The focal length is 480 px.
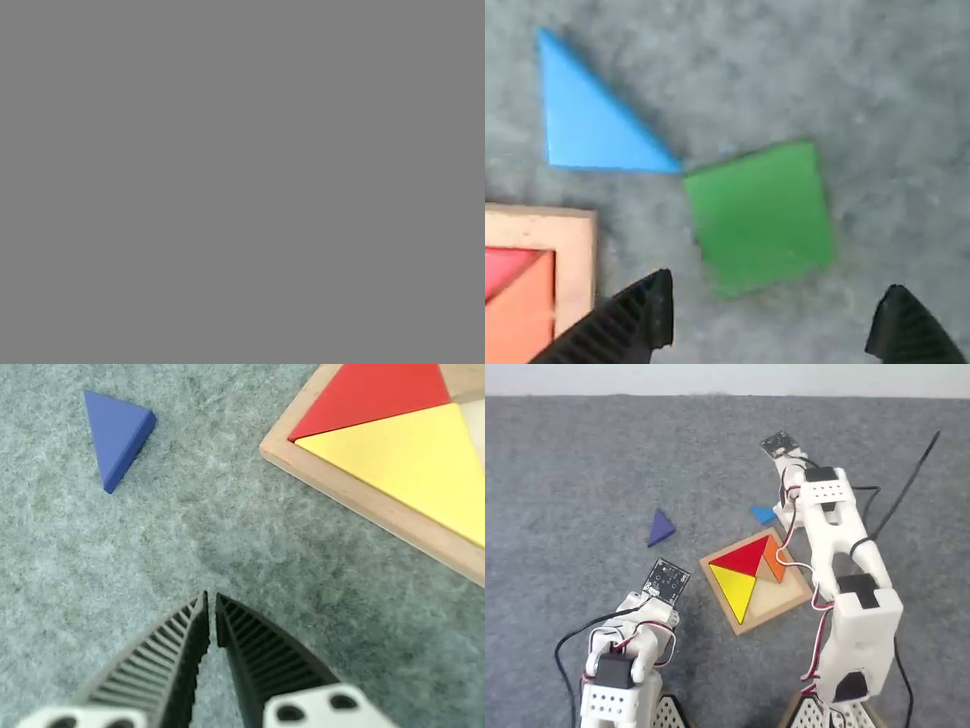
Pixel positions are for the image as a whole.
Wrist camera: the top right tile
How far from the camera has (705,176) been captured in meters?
0.14

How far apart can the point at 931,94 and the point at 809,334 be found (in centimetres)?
8.3

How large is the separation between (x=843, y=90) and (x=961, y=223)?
5.8 centimetres

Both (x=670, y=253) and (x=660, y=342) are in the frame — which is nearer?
(x=660, y=342)

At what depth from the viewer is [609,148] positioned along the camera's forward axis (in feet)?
0.43

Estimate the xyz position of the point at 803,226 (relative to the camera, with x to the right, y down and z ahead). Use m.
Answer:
(0.022, 0.013, 0.144)

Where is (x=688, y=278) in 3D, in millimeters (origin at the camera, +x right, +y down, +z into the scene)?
(-12, 30, 149)

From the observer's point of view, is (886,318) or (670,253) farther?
(670,253)

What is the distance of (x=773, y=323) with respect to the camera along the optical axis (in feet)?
0.51

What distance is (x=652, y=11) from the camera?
13.4 centimetres

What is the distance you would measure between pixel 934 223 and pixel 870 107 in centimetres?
4.3

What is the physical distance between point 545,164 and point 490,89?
0.03m

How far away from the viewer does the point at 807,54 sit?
0.14 m

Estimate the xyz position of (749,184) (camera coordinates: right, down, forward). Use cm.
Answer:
(0.6, 0.1, 13.9)

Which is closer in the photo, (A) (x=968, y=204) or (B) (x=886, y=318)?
(B) (x=886, y=318)

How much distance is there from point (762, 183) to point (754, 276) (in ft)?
0.09

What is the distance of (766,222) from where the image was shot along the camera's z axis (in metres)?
0.14

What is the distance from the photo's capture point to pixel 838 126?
147 millimetres

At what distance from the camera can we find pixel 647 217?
144 mm

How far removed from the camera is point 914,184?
15.3 cm

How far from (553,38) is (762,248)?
0.268ft
